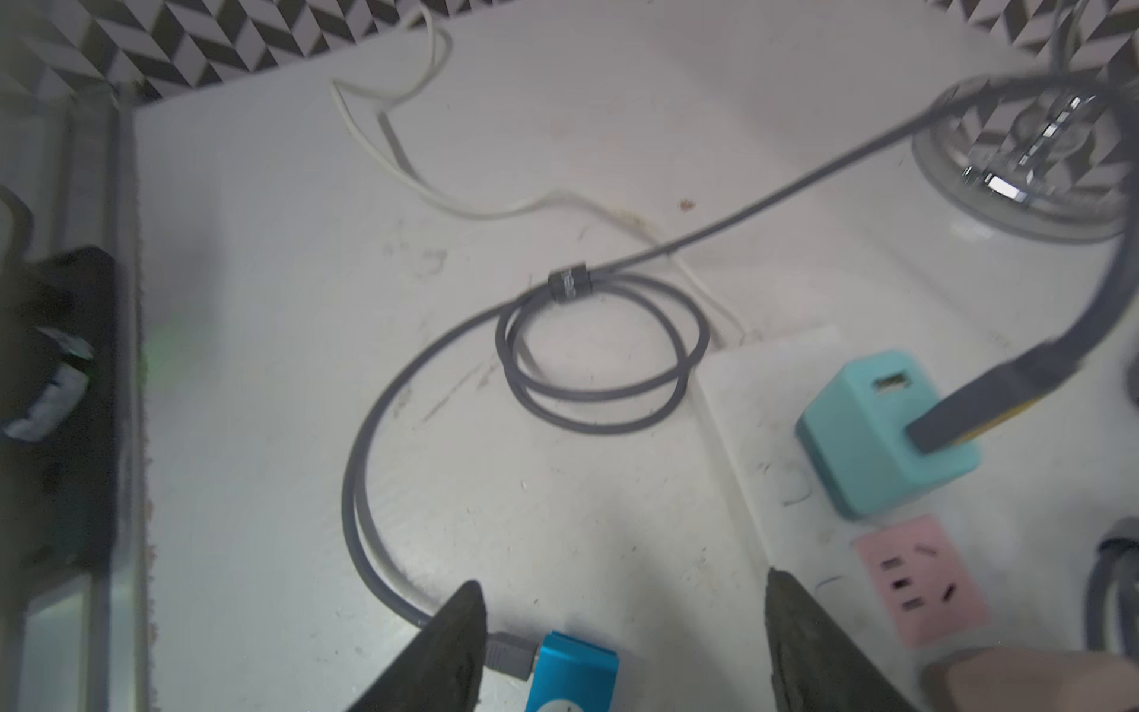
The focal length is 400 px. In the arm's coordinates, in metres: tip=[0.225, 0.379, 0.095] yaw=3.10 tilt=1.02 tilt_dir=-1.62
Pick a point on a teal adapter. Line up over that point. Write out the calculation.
Teal adapter: pixel (875, 473)
Spot straight below the gripper: (591, 612)
Offset right in the picture ≈ 0.092 m
Offset up in the picture ≈ 0.036 m
Picture right, in the arm's axes = (cos(yaw), sin(yaw)) = (cos(3.10), sin(3.10)) = (-0.999, 0.042)
Picture up, in the arm's axes = (-sin(yaw), cos(yaw)) = (-0.042, -0.999)
Move = offset right × picture right + offset up × picture up = 0.092 × (-0.999, 0.042) + 0.036 × (-0.042, -0.999) = (-0.093, -0.032) m
Target = tip + move = (0.225, 0.379) + (-0.093, -0.032) = (0.132, 0.347) m
Length of the move = √((-0.093)² + (-0.032)²) = 0.098 m
Lined up to begin with (within 0.02 m)? 0.098 ≥ 0.02, so no
